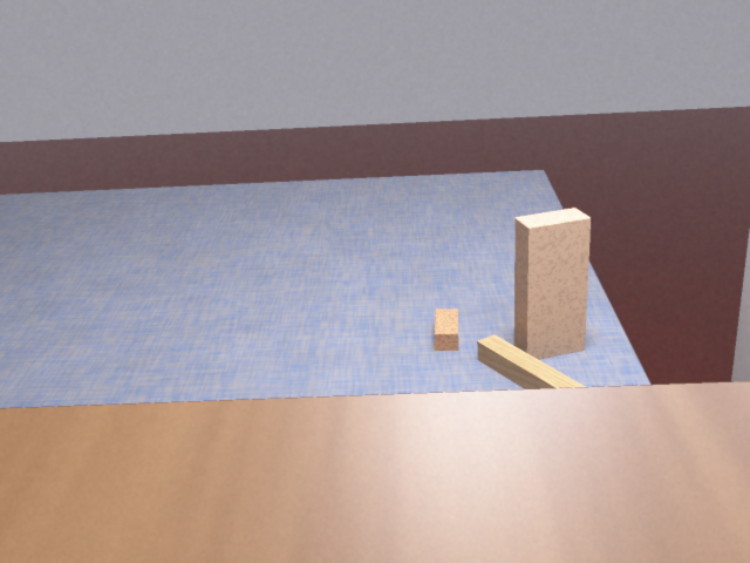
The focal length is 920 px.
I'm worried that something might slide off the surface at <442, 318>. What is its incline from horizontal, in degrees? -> 1 deg
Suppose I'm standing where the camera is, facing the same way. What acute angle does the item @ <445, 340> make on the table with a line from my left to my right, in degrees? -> 86 deg
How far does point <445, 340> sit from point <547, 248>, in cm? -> 14.1cm
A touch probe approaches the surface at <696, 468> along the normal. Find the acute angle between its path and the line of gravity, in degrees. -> 0 deg
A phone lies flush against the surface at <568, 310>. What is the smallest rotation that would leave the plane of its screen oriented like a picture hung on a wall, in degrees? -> 0 deg
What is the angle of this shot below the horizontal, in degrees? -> 24 deg
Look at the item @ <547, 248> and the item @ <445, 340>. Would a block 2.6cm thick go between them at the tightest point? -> Yes
